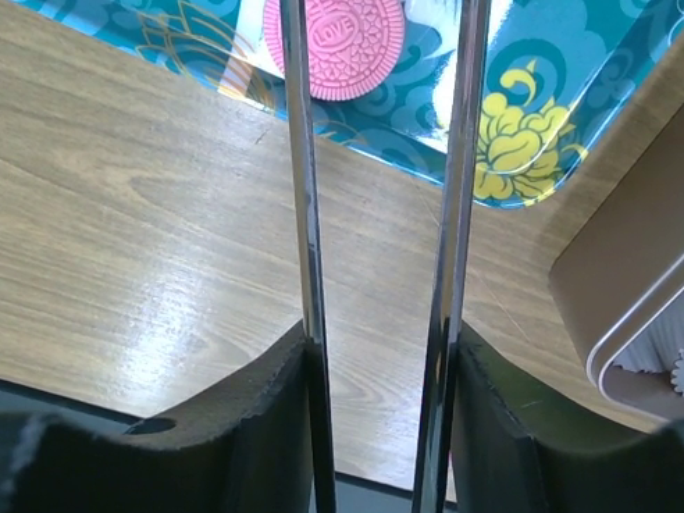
<question>What's farther from the viewpoint: the spot at (392, 427) or the spot at (28, 230)?
(A) the spot at (392, 427)
(B) the spot at (28, 230)</question>
<answer>(A) the spot at (392, 427)</answer>
<question>If I'm looking through this camera, how far away is the spot at (530, 59)?
(A) 83.6 centimetres
(B) 18.1 centimetres
(C) 179.8 centimetres
(D) 38.9 centimetres</question>
<answer>(B) 18.1 centimetres</answer>
<question>is the spot at (577, 502) behind the spot at (445, 362) depth-wise
(A) No
(B) Yes</question>
<answer>(A) No</answer>
<question>How far off is the spot at (392, 427) from the spot at (166, 75)?
(A) 45.7 centimetres
(B) 210.9 centimetres
(C) 21.3 centimetres
(D) 98.2 centimetres</question>
<answer>(C) 21.3 centimetres</answer>
<question>How far back from the lens is the spot at (609, 161)?
(A) 20.5 centimetres
(B) 41.2 centimetres</question>
<answer>(A) 20.5 centimetres</answer>
